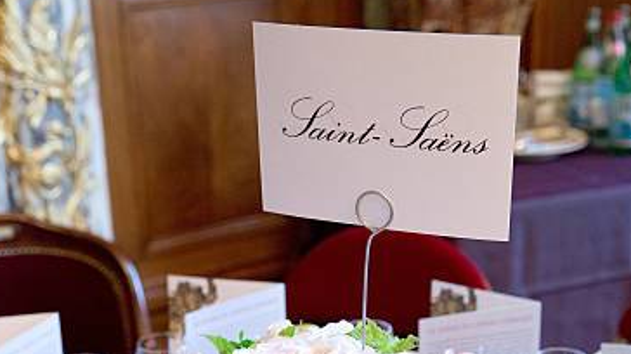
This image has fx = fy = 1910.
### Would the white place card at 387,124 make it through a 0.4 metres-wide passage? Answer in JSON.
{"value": true}

